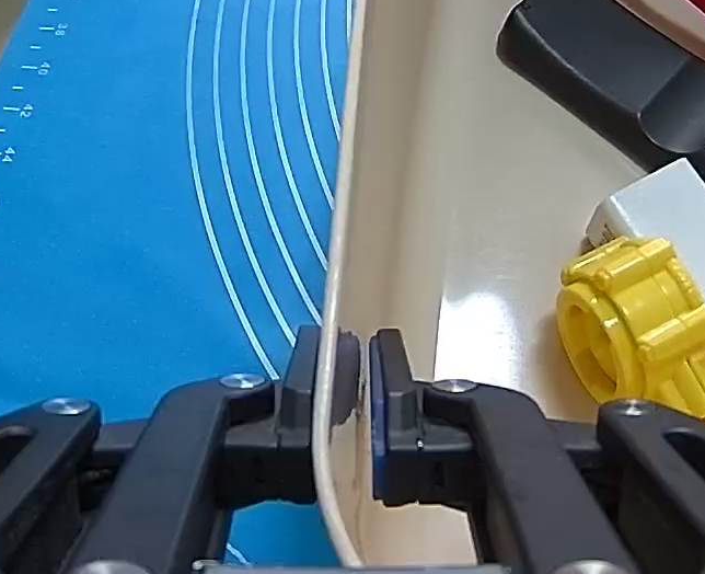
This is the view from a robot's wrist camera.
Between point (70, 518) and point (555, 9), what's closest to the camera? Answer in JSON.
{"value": "point (70, 518)"}
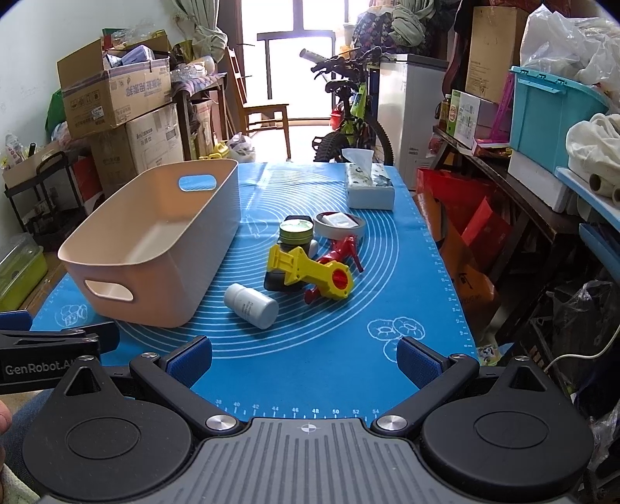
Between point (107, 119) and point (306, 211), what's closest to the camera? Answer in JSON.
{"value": "point (306, 211)"}
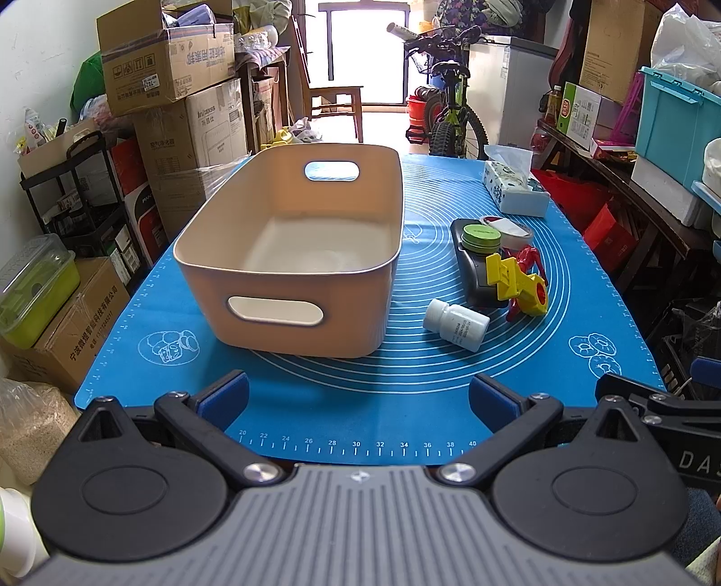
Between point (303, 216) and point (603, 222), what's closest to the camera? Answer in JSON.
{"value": "point (303, 216)"}
